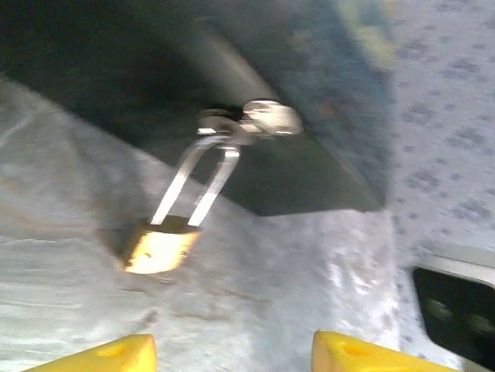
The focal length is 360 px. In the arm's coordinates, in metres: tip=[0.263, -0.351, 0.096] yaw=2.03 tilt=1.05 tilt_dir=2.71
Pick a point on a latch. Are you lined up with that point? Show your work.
Latch: at (263, 116)
Spot straight below the gripper: (68, 322)
Error right in the image ≈ 0.026 m
Error up in the image ≈ 0.074 m
Image right, in the arm's axes = (cos(yaw), sin(yaw)) = (cos(2.03), sin(2.03)) = (-0.443, 0.896)
Image up, in the arm's axes = (-sin(yaw), cos(yaw)) = (-0.896, -0.443)
Move = error right × image right + error up × image up = 0.026 × (-0.443, 0.896) + 0.074 × (-0.896, -0.443) = (-0.078, -0.009) m
Target = tip + move = (0.263, -0.351) + (-0.078, -0.009) = (0.185, -0.360) m
Distance to move = √((-0.078)² + (-0.009)²) = 0.079 m
Lined up (within 0.02 m)? 0.079 ≥ 0.02, so no
